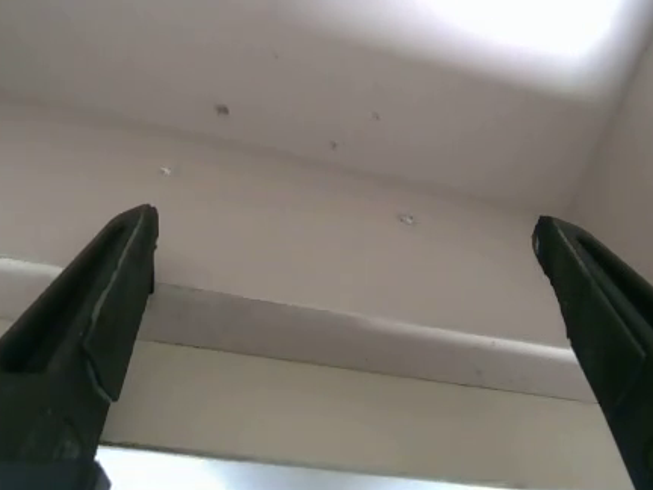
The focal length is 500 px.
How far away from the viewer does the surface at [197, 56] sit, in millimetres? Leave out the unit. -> 230
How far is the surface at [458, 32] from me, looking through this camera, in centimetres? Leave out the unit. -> 23.6
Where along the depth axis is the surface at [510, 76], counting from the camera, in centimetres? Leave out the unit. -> 24.7
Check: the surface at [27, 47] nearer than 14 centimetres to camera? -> No
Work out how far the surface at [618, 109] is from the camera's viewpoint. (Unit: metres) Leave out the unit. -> 0.251
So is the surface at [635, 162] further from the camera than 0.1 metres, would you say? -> Yes
